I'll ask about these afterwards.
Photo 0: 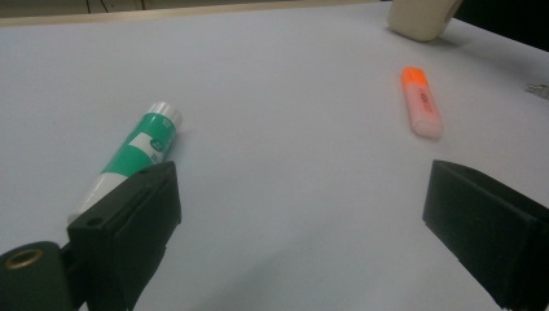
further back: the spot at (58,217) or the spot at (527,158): The spot at (527,158).
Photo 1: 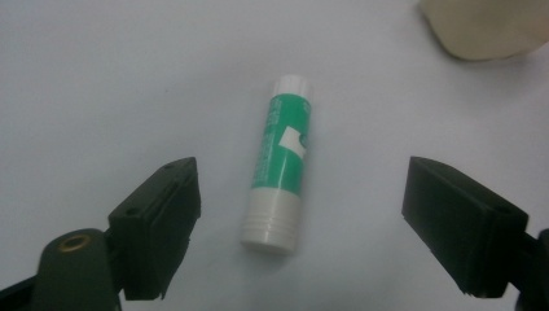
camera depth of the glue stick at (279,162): 139 mm.
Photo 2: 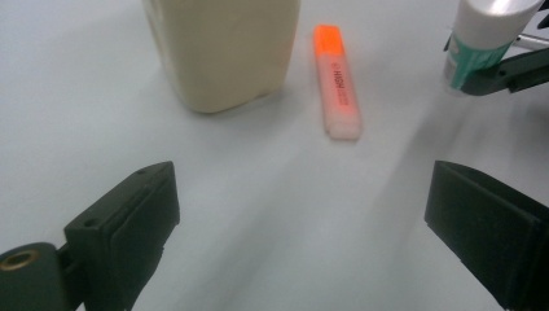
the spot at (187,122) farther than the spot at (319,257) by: 37 mm.
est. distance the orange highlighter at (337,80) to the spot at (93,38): 200 mm.
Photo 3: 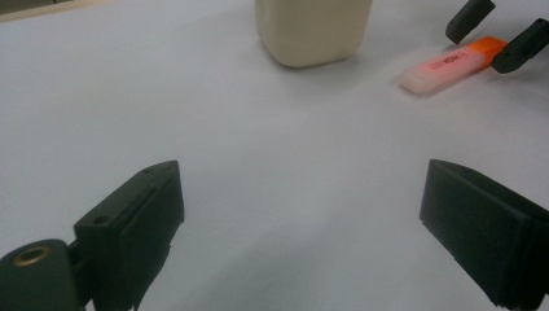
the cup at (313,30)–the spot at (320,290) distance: 177 mm.
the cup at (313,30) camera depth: 211 mm.
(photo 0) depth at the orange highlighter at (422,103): 264 mm.
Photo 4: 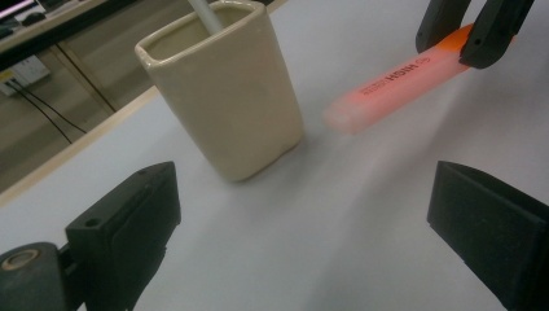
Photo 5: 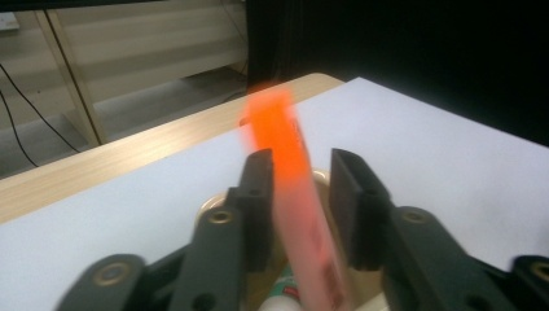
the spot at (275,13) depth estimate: 1244 mm.
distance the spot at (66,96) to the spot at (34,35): 249 mm.
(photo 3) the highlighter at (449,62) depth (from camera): 227 mm.
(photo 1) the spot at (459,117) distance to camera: 194 mm.
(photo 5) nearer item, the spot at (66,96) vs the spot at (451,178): The spot at (451,178).
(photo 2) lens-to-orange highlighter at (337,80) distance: 215 mm.
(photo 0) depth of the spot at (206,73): 284 mm.
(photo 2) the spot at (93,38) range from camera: 228 mm.
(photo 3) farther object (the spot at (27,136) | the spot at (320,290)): The spot at (27,136).
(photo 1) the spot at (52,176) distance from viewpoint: 151 mm.
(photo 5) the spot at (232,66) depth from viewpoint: 2132 mm.
